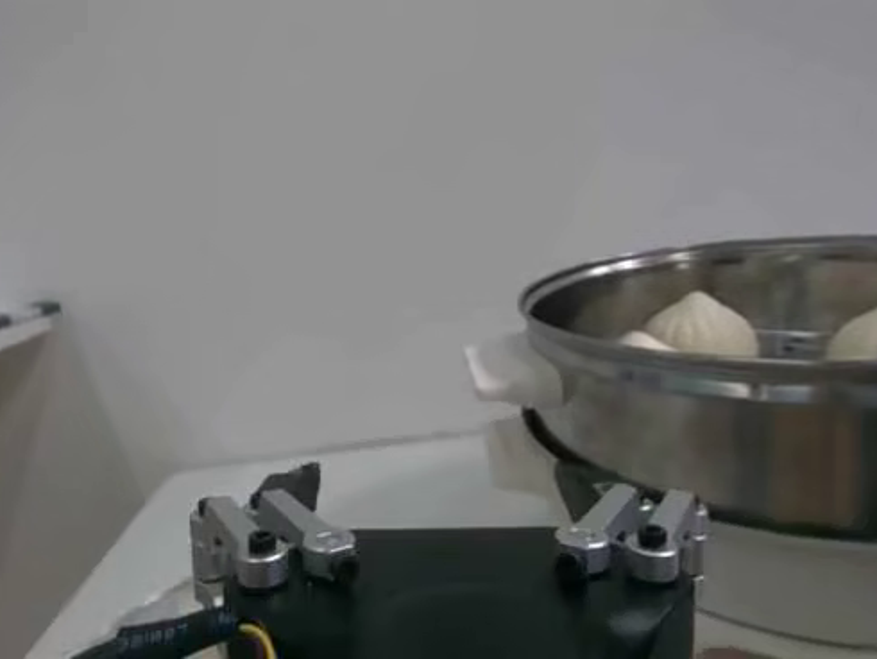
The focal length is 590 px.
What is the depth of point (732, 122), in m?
0.612
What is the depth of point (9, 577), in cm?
75.8
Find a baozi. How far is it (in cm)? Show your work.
Location: (695, 326)
Edge pixels: (653, 316), (753, 327)
Apparent span = sqrt((753 - 653)^2 + (327 - 316)^2) = 101 px
Actual span: about 6.5 cm
Depth = focal length * actual span / apparent span = 590 * 6.5 / 101 = 38.0 cm
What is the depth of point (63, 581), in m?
0.761
